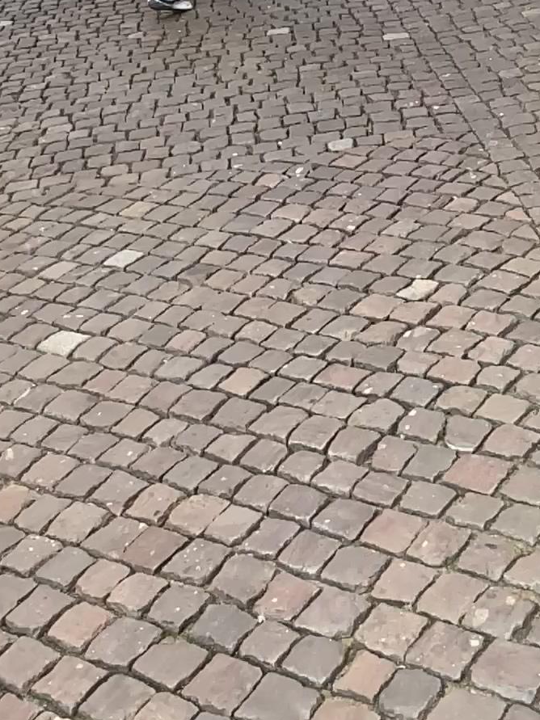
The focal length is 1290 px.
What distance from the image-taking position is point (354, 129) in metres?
4.48

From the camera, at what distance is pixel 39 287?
3724mm

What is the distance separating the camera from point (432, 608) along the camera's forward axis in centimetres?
222

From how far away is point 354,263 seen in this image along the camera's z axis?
3.49m

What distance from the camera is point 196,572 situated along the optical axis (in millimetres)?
2437

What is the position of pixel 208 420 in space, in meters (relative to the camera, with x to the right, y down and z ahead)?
(-0.13, 0.13, 2.91)

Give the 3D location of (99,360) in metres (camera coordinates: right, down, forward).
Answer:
(-0.42, 0.00, 3.25)

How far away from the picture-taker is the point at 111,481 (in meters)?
2.76

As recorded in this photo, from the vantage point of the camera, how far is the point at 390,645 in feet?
7.12

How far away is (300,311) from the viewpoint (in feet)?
10.8

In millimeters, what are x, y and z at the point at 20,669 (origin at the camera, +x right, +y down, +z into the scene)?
(-421, 522, 2281)

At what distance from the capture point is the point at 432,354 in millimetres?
2981
